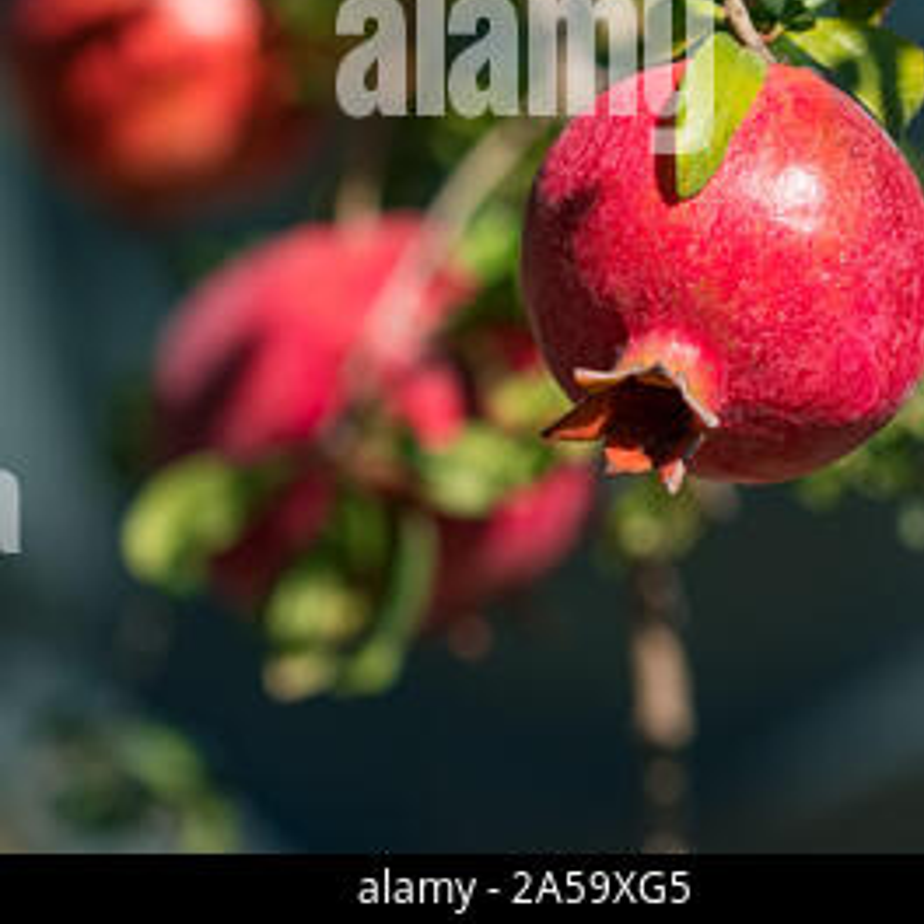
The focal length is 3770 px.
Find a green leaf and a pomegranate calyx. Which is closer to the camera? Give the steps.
Green leaf: pixel (393, 607), depth ≈ 108.9 cm
Pomegranate calyx: pixel (638, 421), depth ≈ 73.8 cm
Comparison: 73.8 < 108.9
Answer: pomegranate calyx
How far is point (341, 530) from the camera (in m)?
1.092
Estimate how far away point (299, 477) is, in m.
1.106
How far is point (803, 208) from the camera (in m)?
0.726
